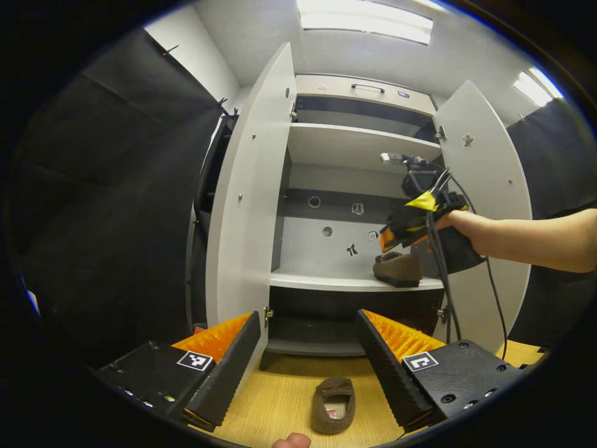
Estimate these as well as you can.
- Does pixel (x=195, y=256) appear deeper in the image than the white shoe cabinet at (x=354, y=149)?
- yes
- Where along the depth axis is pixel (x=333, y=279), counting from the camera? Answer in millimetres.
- 494 millimetres
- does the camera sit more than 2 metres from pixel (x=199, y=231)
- no
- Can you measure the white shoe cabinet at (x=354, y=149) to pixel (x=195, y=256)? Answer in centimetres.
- 96.8 centimetres
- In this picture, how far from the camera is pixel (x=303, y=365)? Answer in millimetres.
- 445 millimetres
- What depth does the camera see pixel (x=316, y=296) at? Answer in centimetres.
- 64.3 centimetres
